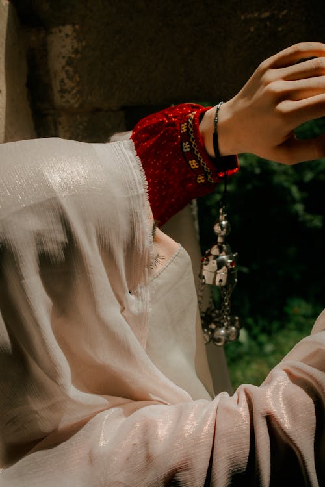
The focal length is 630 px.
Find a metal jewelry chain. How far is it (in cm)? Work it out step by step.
Pixel: (220, 278)
Opposite edges: (217, 344), (225, 178)
Size in the image = √((225 − 217)² + (344 − 178)²) = 166 px
Real size ≈ 17.3 cm
Distance = focal length × real size / size in the image = 630 × 17.3 / 166 = 65.7 cm
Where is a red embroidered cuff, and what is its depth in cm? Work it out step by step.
Pixel: (177, 159)
Opposite edges: (170, 107), (183, 206)
Size in the image = √((183 − 170)² + (206 − 107)²) = 100 px
Real size ≈ 10.2 cm
Distance = focal length × real size / size in the image = 630 × 10.2 / 100 = 64.3 cm
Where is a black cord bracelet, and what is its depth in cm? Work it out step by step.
Pixel: (216, 132)
Opposite edges: (216, 158), (219, 101)
Size in the image = √((219 − 216)² + (158 − 101)²) = 57 px
Real size ≈ 5.6 cm
Distance = focal length × real size / size in the image = 630 × 5.6 / 57 = 61.9 cm
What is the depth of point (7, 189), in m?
0.511
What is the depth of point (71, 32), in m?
0.738
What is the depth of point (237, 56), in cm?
72.7
